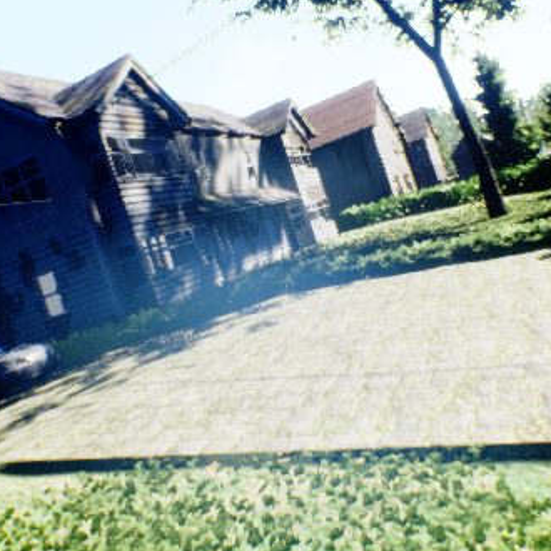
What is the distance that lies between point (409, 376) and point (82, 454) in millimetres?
4316

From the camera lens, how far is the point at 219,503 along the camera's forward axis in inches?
206

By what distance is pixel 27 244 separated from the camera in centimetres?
1834

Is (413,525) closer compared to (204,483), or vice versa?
(413,525)

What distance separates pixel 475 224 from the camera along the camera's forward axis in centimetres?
2131

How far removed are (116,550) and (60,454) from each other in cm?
272

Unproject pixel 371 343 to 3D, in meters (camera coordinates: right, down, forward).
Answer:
(1.58, 1.07, 8.85)

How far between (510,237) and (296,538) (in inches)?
452

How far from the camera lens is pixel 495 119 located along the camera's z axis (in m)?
56.1

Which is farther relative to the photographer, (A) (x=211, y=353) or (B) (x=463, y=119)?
(B) (x=463, y=119)

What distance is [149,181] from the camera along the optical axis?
60.3ft

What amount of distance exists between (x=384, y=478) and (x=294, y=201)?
26545 mm

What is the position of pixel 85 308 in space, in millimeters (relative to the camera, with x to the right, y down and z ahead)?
(-6219, 992, 17826)

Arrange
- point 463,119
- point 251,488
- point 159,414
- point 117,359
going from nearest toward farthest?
point 251,488, point 159,414, point 117,359, point 463,119

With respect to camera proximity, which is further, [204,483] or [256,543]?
[204,483]

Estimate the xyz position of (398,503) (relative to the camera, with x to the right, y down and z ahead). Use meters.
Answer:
(1.03, 1.88, 4.60)

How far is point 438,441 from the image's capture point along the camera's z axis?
5.13 meters

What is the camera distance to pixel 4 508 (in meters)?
6.46

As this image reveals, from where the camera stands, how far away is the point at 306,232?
101 ft

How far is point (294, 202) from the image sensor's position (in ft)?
101

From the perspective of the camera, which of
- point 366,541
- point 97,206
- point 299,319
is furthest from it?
point 97,206

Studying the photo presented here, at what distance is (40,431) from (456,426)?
645cm

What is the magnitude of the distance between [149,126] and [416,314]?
13.3 m
